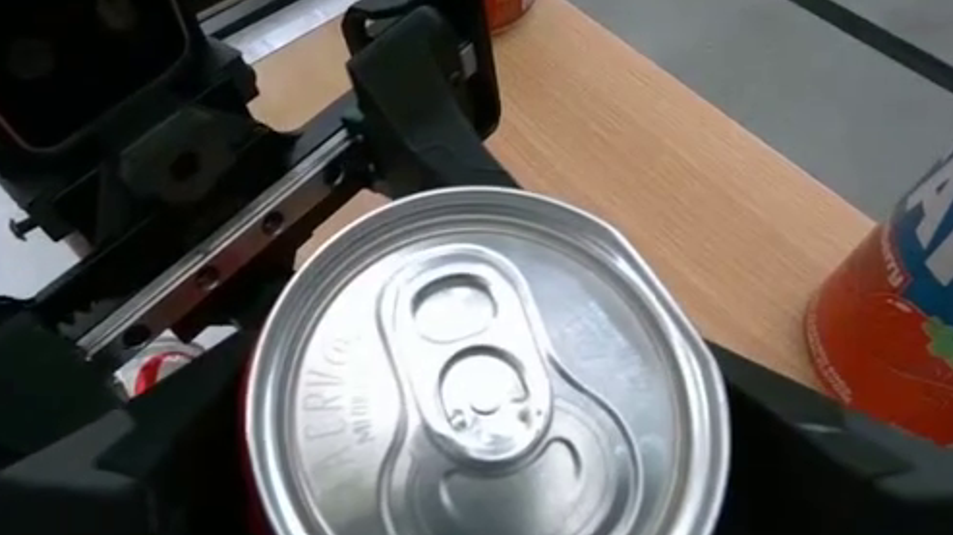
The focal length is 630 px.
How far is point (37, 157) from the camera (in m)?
0.128
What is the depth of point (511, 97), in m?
0.293
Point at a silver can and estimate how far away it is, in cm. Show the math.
Location: (488, 420)
Edges: (248, 398), (723, 398)
Span in the image = 723 - 248 = 475 px
Physical span ≈ 5.7 cm
Distance from the camera = focal length * physical span / span in the image = 630 * 5.7 / 475 = 7.6 cm
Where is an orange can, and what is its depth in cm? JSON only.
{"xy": [917, 311], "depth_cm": 15.7}
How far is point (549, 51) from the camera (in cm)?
30.3
